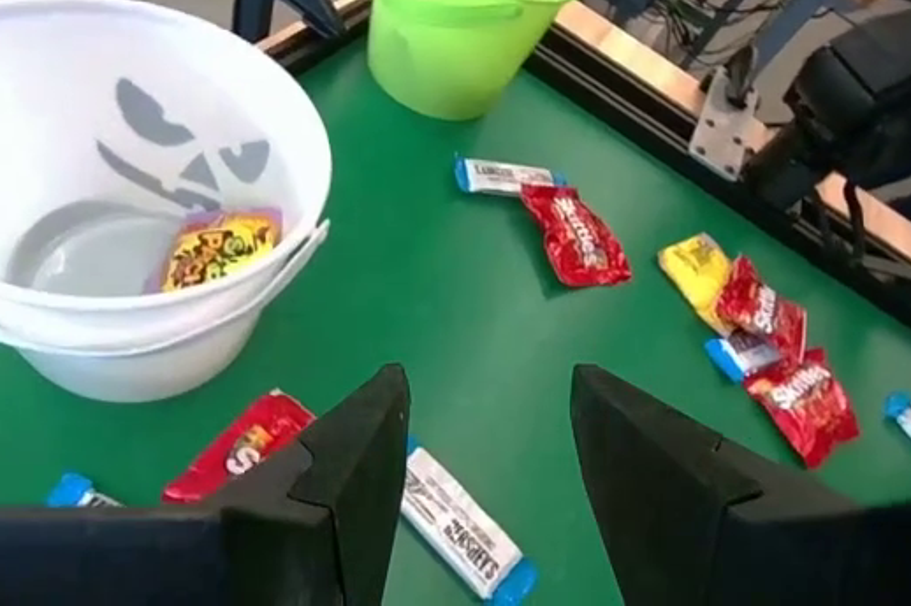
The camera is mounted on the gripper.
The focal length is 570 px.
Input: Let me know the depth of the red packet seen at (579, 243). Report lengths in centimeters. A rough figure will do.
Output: 40 cm
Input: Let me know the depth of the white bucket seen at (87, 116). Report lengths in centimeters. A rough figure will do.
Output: 26 cm
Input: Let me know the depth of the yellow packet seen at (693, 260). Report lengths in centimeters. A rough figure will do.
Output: 44 cm
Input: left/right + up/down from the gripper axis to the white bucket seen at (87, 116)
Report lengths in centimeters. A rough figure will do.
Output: Left by 17 cm / up by 4 cm
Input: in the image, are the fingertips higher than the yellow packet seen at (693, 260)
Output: No
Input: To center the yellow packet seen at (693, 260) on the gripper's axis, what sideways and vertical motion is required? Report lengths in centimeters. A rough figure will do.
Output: Right by 18 cm / down by 7 cm
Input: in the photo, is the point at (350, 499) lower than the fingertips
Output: Yes
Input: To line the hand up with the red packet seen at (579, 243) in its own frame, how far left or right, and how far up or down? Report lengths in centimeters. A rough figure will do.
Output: Right by 8 cm / down by 5 cm
